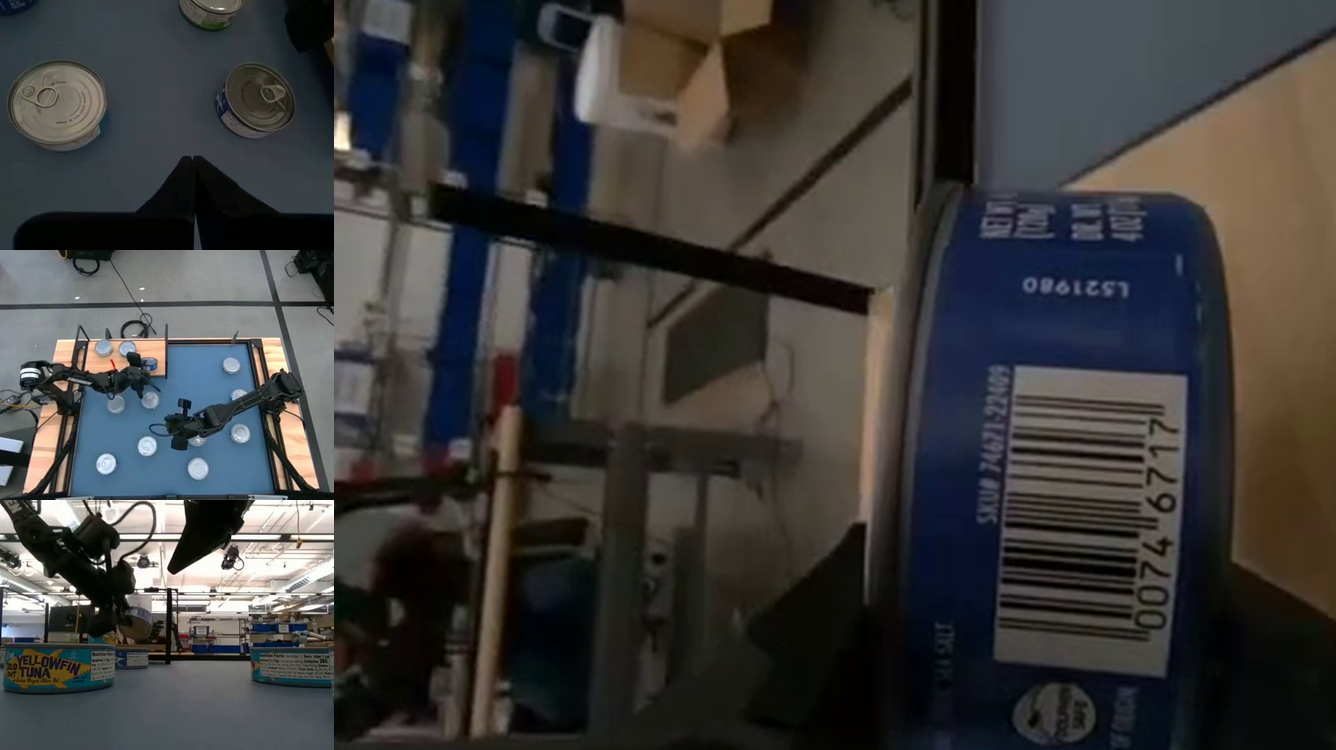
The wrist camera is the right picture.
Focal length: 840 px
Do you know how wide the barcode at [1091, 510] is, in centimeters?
about 1.6 cm
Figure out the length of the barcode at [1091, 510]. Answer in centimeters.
about 2.8 cm
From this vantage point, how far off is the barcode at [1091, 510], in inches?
about 3.0 in
